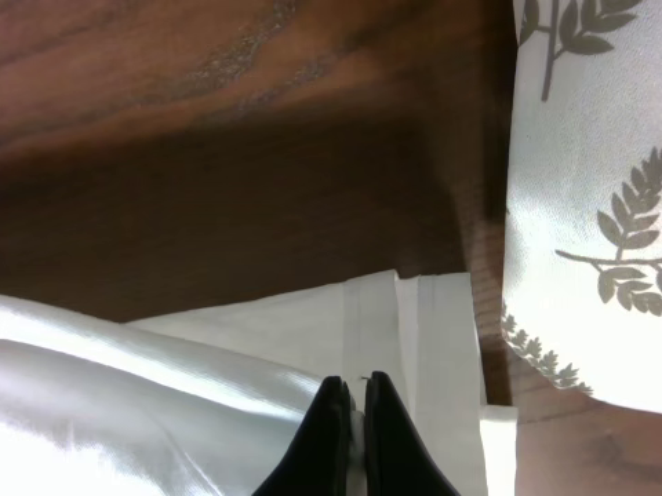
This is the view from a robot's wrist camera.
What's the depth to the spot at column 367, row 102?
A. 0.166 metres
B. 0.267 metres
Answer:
A
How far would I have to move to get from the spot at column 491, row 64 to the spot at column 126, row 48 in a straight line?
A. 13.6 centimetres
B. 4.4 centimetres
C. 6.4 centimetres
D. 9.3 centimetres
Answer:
A
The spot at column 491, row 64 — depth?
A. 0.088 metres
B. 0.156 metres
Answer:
B
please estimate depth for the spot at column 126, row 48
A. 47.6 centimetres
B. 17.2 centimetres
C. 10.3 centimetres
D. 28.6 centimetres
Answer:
B
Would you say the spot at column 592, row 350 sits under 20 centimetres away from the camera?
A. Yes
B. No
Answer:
A
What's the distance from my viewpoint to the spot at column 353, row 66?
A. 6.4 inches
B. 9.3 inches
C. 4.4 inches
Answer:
A
